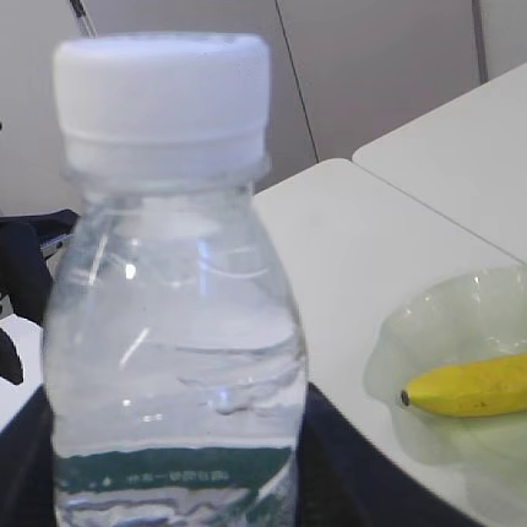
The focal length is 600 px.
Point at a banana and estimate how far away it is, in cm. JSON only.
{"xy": [494, 384], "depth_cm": 46.1}
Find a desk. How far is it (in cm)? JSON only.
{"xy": [373, 208], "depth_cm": 75.9}
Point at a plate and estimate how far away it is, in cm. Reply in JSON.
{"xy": [422, 332], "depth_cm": 52.3}
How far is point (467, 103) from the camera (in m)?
0.89
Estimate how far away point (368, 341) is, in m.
0.59
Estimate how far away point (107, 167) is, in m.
0.08
